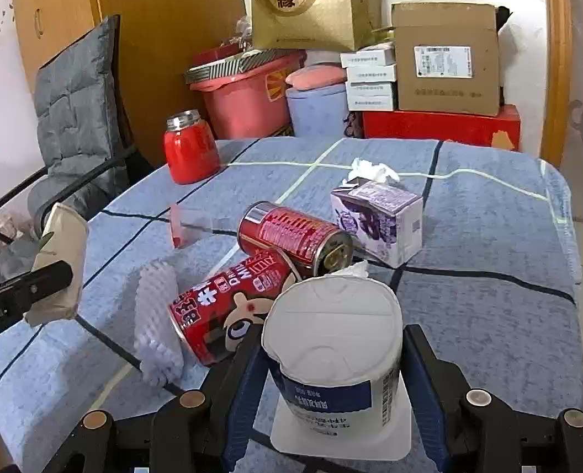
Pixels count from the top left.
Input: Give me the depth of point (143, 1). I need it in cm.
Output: 68.2 centimetres
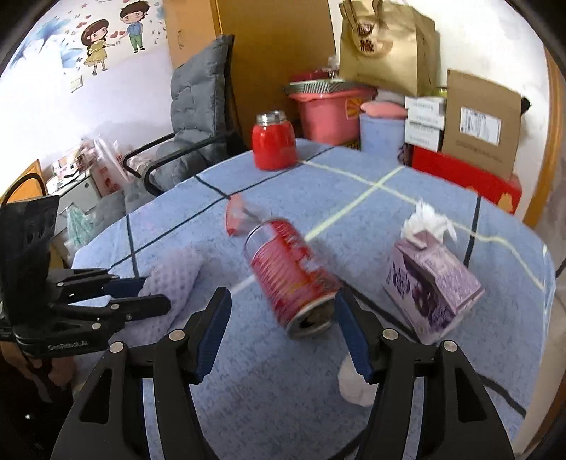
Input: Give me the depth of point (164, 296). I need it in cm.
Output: 15.6 centimetres
